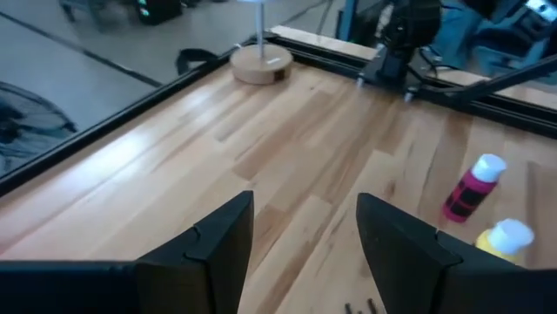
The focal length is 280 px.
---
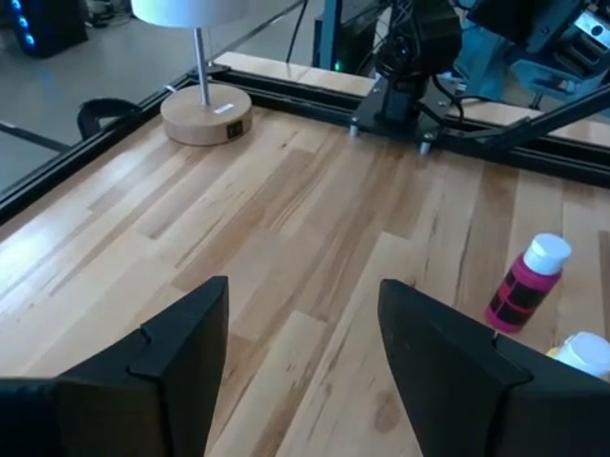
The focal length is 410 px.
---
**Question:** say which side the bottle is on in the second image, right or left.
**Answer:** right

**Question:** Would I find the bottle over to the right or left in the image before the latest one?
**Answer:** right

